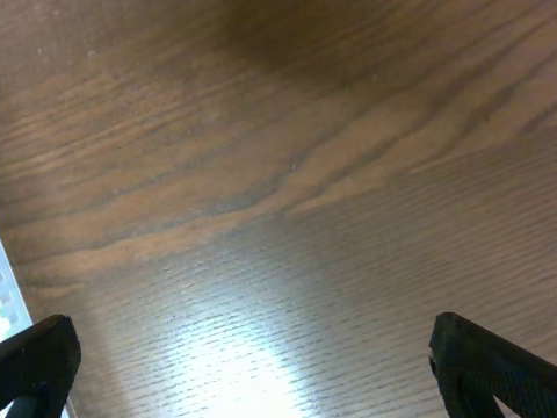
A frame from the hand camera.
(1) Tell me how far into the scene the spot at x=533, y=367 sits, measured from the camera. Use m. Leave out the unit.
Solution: 0.071
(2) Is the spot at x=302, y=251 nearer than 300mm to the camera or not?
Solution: yes
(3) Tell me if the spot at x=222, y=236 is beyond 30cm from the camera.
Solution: no
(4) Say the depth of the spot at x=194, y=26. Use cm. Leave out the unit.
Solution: 22.0
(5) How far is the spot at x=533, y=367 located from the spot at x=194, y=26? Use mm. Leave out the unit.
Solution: 224
